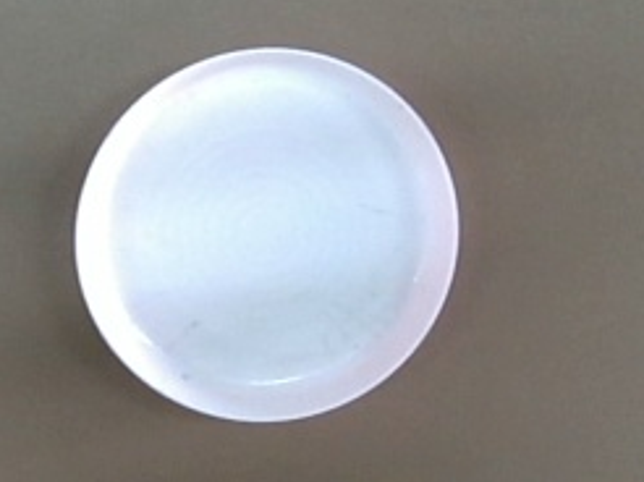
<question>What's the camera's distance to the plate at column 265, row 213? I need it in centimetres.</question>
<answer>Its depth is about 50.1 centimetres.</answer>
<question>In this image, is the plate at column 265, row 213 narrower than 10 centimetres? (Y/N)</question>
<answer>N</answer>
